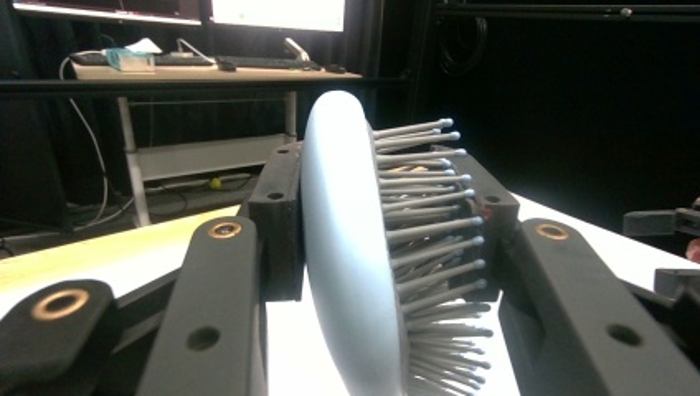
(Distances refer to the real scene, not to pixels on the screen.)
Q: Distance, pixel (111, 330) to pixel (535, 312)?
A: 78 mm
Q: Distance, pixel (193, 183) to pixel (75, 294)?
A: 2183 mm
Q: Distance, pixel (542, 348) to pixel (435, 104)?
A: 1683 mm
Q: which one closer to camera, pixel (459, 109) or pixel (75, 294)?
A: pixel (75, 294)
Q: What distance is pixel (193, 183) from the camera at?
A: 2065 mm
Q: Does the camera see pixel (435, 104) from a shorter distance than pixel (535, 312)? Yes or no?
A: no
